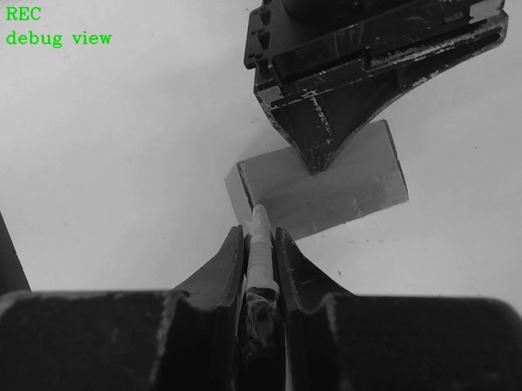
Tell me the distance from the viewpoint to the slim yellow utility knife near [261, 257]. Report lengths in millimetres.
104

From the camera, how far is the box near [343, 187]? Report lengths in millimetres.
216

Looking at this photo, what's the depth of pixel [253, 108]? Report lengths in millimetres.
313

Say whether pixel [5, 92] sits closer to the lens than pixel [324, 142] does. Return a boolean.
false

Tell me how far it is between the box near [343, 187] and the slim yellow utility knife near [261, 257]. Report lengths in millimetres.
127

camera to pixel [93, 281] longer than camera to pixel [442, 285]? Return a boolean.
false

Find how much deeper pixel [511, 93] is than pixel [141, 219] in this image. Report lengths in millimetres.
81

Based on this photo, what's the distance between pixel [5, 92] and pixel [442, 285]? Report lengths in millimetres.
457

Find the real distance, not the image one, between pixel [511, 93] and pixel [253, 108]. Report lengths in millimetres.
305

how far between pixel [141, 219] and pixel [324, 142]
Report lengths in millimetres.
188

